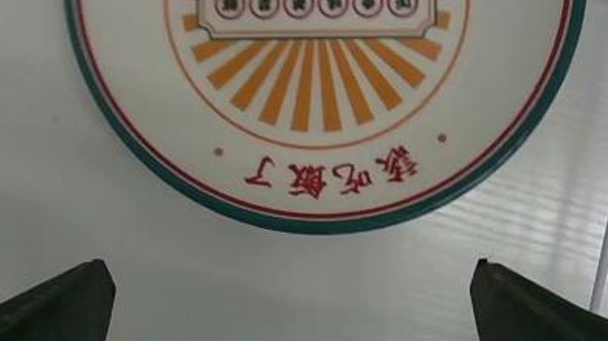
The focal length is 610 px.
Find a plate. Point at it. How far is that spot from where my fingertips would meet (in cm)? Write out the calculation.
Where the fingertips would meet: at (288, 275), depth ≈ 14.9 cm
Plate: at (326, 22), depth ≈ 24.6 cm
Ahead = object depth − fingertip depth = 24.6 − 14.9 = 9.7 cm
Right of the fingertips ≈ 1.1 cm
Down from the fingertips ≈ -9.0 cm
Total distance = √(ahead² + right² + down²) = √(9.7² + 1.1² + (-9.0)²) = 13.3 cm
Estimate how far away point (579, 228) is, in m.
0.250
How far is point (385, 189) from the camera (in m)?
0.237
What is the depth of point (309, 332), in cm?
25.4
